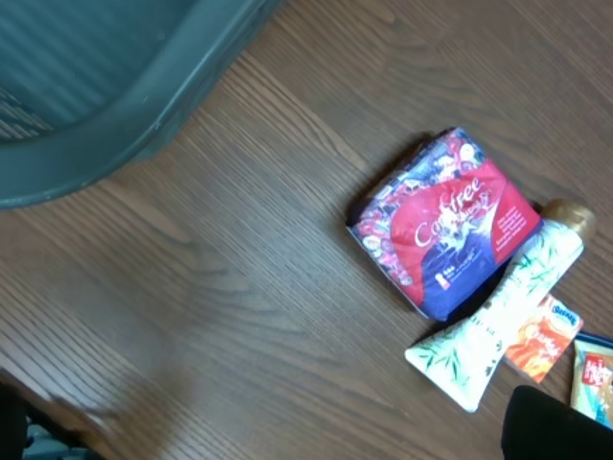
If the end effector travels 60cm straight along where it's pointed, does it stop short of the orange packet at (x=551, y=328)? No
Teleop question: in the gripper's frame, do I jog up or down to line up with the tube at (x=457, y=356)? For pointing at the tube at (x=457, y=356), the required vertical shift in the tool frame is down.
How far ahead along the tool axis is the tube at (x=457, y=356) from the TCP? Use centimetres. That'd be 25.1cm.
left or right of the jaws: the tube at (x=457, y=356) I'm going with right.
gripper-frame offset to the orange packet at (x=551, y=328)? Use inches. Move 10.9in to the right, 7.1in down and 11.0in forward.
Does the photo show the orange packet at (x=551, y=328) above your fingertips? Yes.
